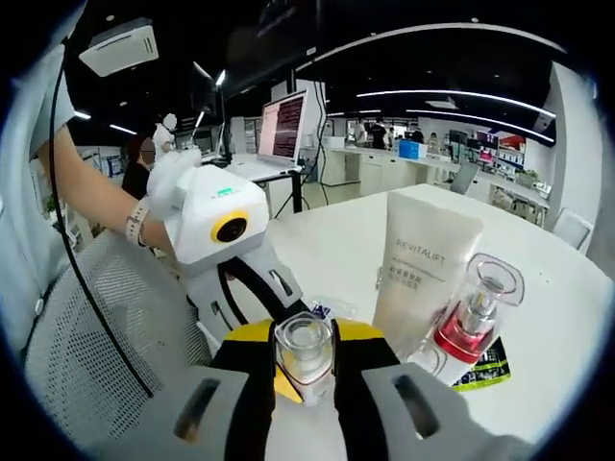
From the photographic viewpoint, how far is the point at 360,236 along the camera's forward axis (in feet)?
1.483

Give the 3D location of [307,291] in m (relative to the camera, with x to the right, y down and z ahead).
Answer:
(0.002, 0.093, 0.298)

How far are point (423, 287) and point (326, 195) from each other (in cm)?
315.8

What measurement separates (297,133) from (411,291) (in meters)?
0.526

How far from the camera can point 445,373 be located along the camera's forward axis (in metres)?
0.076

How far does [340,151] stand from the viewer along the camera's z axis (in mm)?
3125

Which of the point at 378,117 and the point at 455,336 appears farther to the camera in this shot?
the point at 378,117

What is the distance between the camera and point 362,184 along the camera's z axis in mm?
3021

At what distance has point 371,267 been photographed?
1.129 ft

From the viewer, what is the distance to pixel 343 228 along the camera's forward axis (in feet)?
1.625

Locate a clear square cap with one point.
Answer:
[306,356]

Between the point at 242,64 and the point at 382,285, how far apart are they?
801 millimetres

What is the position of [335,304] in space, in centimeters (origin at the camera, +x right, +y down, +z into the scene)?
(4.2, 10.5, 26.9)

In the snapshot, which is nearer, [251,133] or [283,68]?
[283,68]

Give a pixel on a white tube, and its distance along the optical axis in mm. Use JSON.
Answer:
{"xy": [423, 265], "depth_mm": 98}

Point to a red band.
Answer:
[458,342]

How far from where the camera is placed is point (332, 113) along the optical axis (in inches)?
192.72

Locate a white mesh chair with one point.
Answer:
[90, 326]

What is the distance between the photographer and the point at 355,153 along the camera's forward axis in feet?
9.426

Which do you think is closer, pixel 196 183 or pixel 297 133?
pixel 196 183

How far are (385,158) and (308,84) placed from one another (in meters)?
2.814
